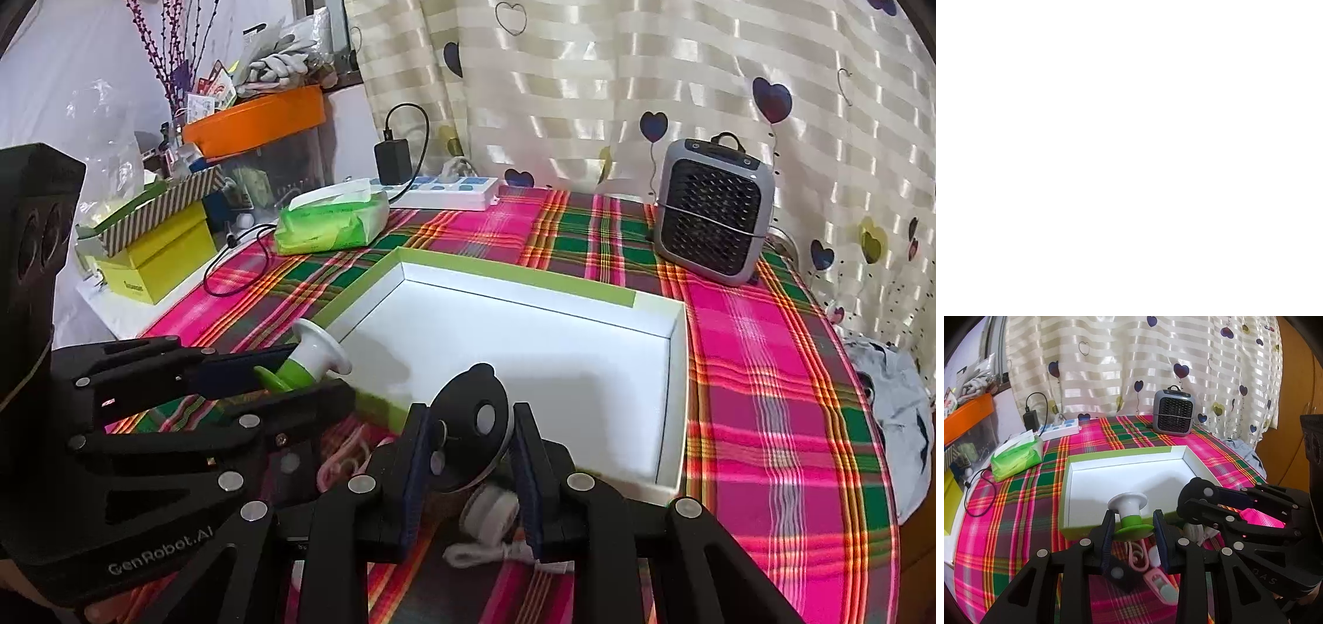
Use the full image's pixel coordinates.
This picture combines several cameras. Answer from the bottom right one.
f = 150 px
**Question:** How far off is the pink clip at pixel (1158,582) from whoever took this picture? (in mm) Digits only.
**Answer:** 119

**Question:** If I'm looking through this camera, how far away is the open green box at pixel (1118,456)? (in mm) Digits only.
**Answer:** 272

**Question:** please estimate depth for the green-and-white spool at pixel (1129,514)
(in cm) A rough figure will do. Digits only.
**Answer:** 11

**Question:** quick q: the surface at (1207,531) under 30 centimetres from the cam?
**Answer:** yes

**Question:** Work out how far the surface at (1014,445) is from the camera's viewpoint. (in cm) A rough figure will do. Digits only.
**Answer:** 25

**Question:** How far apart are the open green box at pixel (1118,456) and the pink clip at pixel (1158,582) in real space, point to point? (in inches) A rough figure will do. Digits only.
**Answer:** 9

